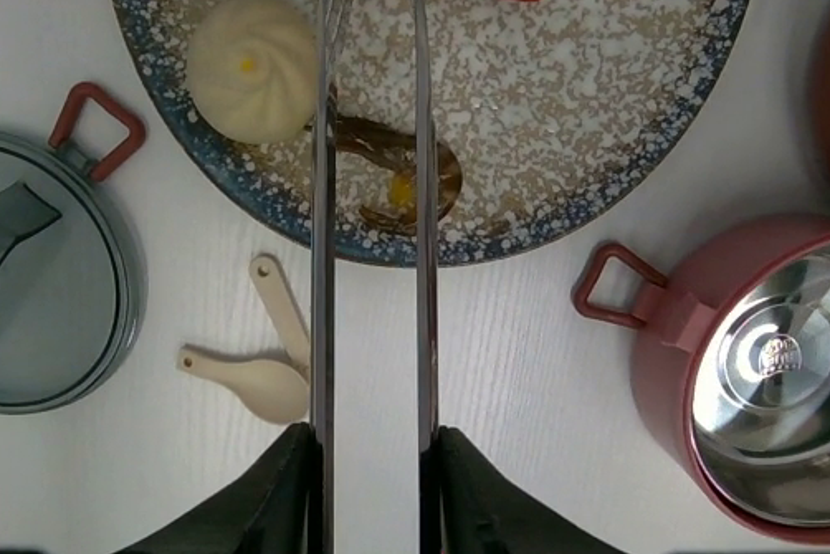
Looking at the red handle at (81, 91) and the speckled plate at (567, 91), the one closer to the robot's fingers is the speckled plate.
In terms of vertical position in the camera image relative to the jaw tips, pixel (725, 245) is further up.
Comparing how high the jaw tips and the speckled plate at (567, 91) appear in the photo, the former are lower.
